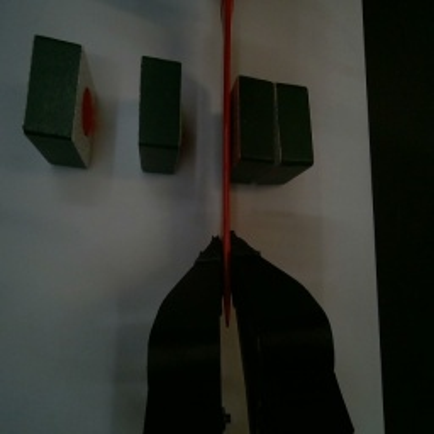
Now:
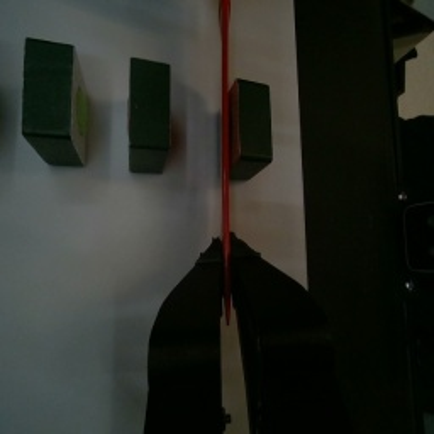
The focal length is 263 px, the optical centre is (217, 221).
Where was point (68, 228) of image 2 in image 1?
[159, 234]
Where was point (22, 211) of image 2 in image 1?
[119, 215]
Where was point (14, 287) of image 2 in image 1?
[111, 287]
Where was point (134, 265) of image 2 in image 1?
hidden
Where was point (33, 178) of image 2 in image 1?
[129, 185]
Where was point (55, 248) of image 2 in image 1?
[147, 252]
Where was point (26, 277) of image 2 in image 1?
[121, 278]
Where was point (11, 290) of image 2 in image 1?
[108, 290]
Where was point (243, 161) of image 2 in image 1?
moved
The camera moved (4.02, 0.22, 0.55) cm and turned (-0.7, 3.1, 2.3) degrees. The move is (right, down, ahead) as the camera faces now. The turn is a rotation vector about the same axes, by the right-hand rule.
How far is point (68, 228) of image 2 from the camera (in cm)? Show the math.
In image 1: (159, 234)
Lens distortion: small
With the camera's turn undone = (159, 234) rotated by (0.7, -3.1, -2.3) degrees = (144, 234)
Shift in x = 144 - 68 = 76 px
Pixels from centre = 144 - 217 = -73 px
Depth = (focal length * move right - pixels from centre * move ahead) / shift = (263 * 4.02 - (-73) * 0.55) / 76 = (1057.26 - (-40.15)) / 76 = 1097.41 / 76 = 14.4 cm
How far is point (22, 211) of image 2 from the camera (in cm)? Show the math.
In image 1: (119, 215)
Lens distortion: small
With the camera's turn undone = (119, 215) rotated by (0.7, -3.1, -2.3) degrees = (102, 216)
Shift in x = 102 - 22 = 80 px
Pixels from centre = 102 - 217 = -115 px
Depth = (focal length * move right - pixels from centre * move ahead) / shift = (263 * 4.02 - (-115) * 0.55) / 80 = (1057.26 - (-63.25)) / 80 = 1120.51 / 80 = 14.0 cm
